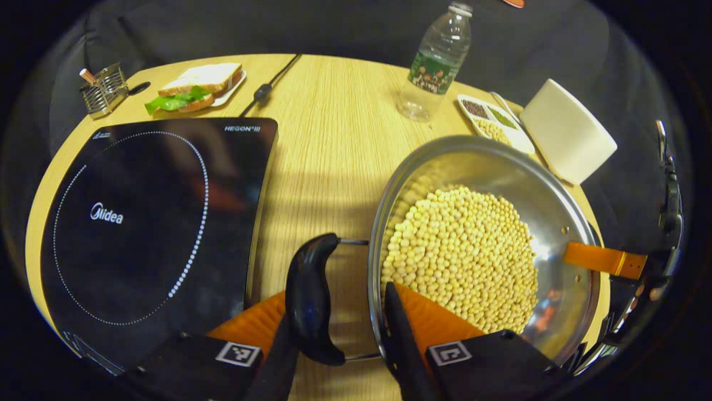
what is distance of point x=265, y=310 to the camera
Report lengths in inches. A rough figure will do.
4in.

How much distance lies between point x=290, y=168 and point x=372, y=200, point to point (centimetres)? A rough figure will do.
9cm.

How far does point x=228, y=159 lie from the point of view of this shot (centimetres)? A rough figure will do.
16cm.

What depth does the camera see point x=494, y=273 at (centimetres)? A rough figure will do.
18cm.

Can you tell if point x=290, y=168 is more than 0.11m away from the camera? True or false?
True.

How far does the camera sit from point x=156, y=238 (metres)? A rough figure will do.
0.11m.

